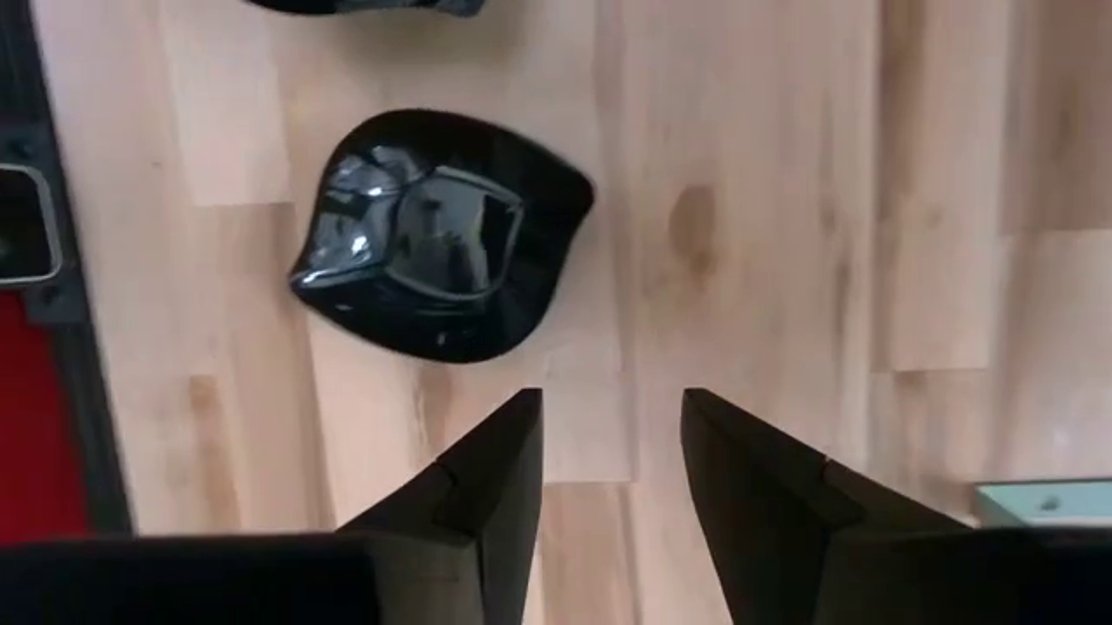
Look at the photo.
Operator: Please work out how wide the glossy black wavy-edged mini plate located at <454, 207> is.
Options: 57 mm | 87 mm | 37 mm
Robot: 87 mm
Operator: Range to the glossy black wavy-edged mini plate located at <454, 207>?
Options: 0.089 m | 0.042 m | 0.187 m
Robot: 0.187 m
